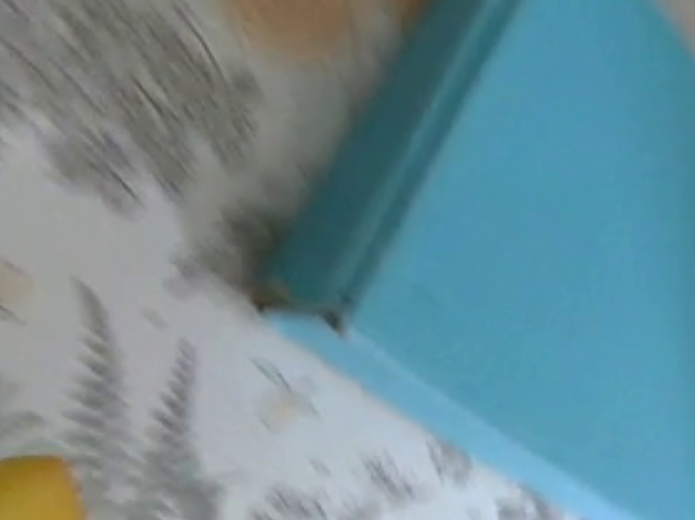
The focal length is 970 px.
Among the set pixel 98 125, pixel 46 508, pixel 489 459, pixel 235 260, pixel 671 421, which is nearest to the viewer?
pixel 46 508

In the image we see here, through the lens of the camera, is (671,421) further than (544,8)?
Yes

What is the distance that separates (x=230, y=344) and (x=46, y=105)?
69 millimetres

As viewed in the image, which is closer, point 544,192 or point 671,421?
point 544,192

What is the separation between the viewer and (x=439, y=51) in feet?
0.77

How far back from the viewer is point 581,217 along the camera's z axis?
258mm

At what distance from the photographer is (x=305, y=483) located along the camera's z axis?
25.6 centimetres

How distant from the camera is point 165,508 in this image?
23.4 cm

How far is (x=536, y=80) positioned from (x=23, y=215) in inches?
4.75

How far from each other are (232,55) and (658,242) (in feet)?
0.46

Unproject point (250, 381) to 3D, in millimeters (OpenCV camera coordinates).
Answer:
(-22, 28, 241)

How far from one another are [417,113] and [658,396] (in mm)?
129

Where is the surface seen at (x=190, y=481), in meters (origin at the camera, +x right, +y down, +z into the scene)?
(-0.034, 0.049, 0.236)

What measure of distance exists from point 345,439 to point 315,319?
0.06 meters

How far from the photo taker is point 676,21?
0.32 meters

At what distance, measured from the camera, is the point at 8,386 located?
0.683 feet

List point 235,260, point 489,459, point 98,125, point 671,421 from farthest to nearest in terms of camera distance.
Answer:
point 671,421 → point 489,459 → point 235,260 → point 98,125

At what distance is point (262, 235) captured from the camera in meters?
0.24

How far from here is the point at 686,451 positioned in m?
0.31

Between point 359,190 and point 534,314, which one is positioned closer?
point 359,190

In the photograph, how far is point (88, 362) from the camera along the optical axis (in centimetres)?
21.7

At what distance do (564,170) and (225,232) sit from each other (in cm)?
8.8

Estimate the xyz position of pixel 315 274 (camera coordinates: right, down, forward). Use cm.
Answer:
(-0.7, 0.3, 22.3)
